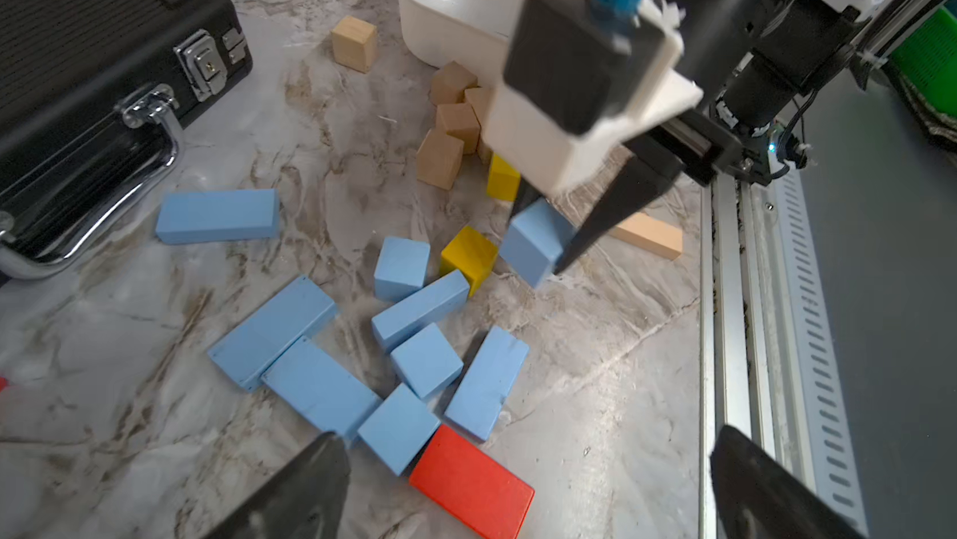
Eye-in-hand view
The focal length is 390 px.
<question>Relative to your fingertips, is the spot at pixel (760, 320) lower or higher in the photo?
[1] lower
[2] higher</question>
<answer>2</answer>
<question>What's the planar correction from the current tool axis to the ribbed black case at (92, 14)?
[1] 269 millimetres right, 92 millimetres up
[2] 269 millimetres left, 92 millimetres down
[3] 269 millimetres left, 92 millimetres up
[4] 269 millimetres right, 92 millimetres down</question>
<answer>3</answer>
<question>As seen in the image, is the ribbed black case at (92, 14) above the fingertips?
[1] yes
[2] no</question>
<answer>1</answer>
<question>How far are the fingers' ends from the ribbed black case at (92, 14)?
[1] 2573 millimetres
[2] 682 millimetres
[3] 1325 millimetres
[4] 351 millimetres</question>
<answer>4</answer>
